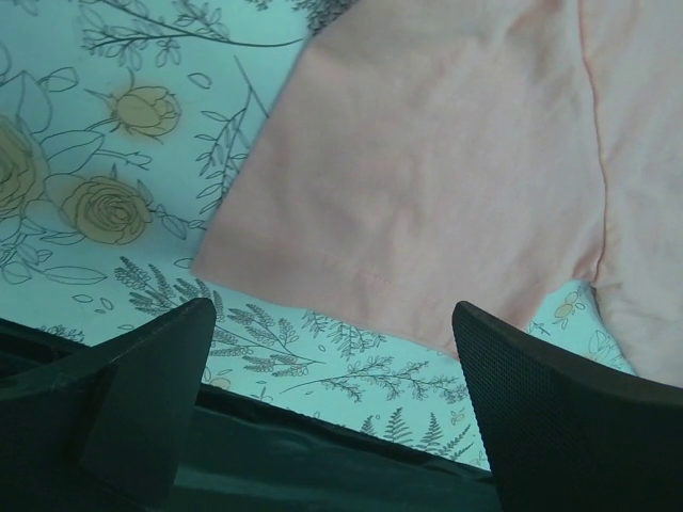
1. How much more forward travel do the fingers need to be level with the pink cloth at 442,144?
Roughly 2.6 inches.
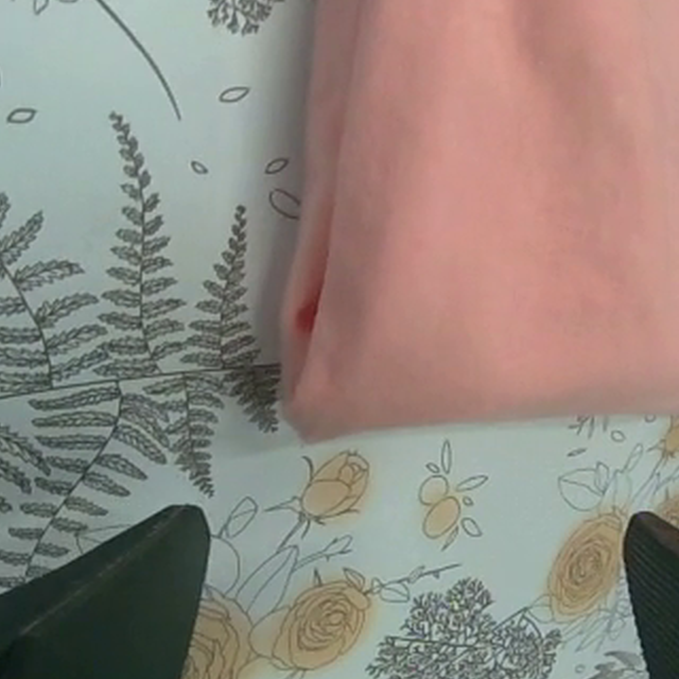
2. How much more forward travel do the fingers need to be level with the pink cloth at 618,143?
Roughly 2.6 inches.
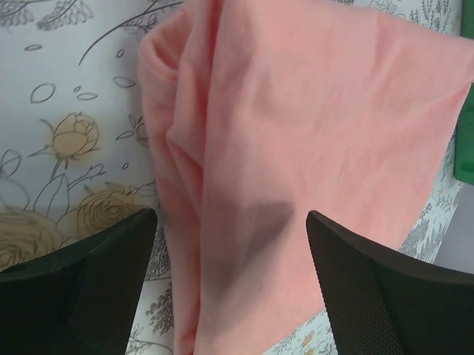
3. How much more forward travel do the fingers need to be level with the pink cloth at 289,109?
Roughly 0.7 inches.
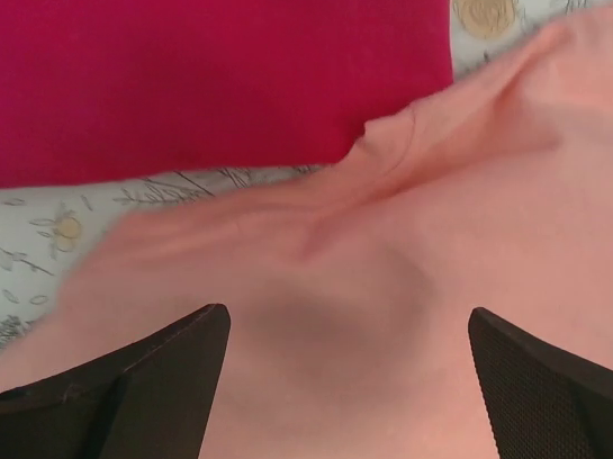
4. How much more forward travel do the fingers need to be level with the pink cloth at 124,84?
Roughly 2.4 inches.
